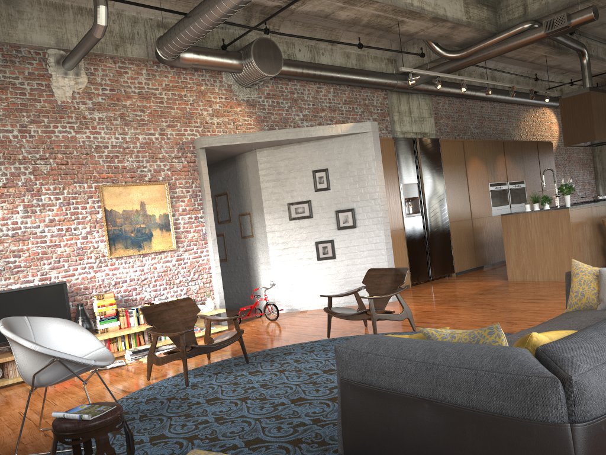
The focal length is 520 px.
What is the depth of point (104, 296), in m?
7.33
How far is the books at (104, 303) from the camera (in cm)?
734.4
